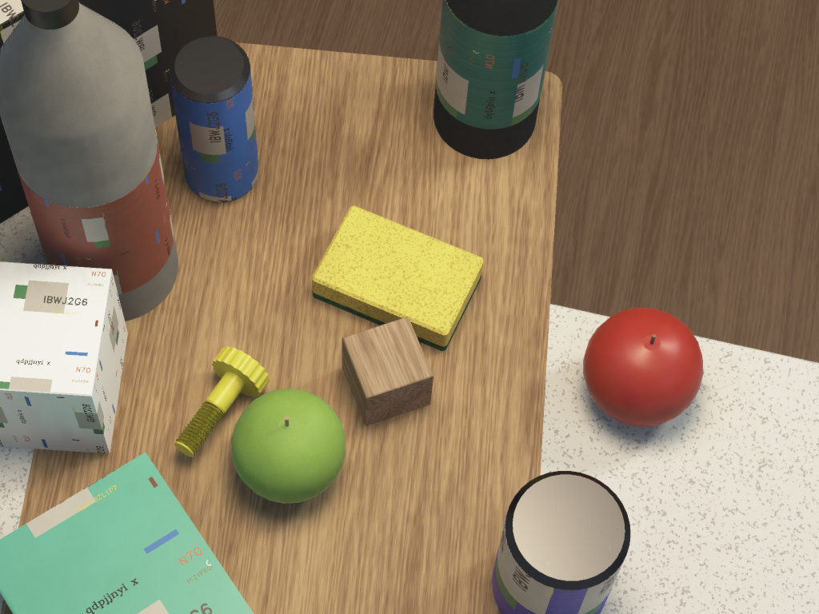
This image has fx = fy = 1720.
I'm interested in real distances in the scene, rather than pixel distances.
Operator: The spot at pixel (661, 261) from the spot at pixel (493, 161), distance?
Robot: 793 mm
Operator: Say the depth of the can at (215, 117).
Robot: 1127 mm
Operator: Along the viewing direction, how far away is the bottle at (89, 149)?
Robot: 989 mm
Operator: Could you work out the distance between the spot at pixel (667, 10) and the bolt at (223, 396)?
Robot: 1216 mm
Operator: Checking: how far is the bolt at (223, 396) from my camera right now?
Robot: 1129 mm
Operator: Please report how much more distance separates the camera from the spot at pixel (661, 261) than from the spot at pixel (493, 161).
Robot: 756 mm
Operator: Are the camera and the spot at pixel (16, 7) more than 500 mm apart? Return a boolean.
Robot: true
